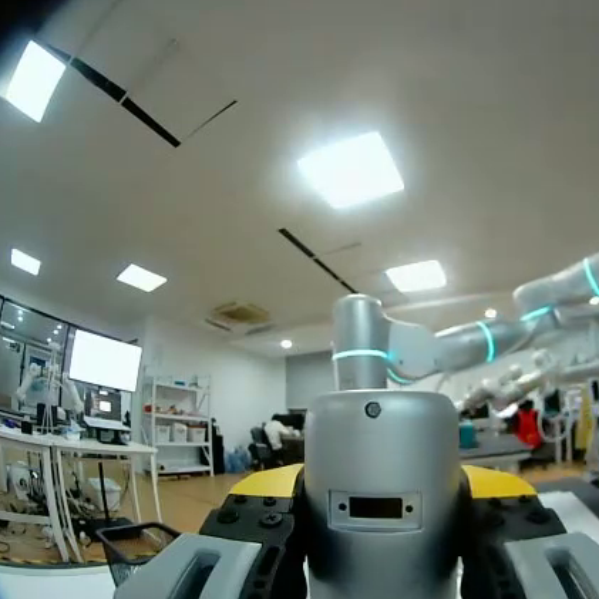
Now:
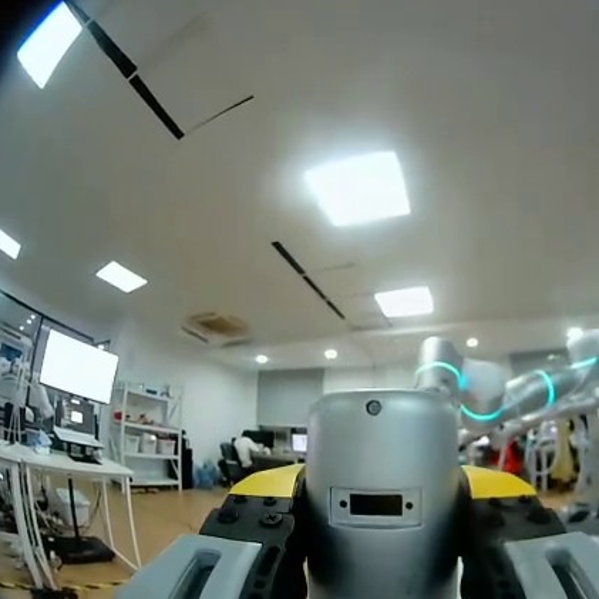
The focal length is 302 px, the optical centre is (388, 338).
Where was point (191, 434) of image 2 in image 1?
[221, 421]
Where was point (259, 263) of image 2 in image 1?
[270, 251]
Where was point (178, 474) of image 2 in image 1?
[209, 460]
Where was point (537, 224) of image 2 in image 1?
[534, 188]
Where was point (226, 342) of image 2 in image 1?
[250, 329]
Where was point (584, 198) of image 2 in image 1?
[578, 158]
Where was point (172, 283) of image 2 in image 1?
[190, 279]
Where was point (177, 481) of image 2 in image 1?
[208, 467]
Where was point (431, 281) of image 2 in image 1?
[438, 254]
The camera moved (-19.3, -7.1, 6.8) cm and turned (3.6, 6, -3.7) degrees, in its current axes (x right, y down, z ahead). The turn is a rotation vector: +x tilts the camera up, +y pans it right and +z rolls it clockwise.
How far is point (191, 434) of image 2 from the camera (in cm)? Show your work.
Same point in image 1: (221, 421)
Lens distortion: too large to triangulate
Estimated depth ≈ 407.2 cm
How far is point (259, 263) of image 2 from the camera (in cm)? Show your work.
Same point in image 1: (270, 251)
Lens distortion: too large to triangulate
Estimated depth ≈ 267.2 cm
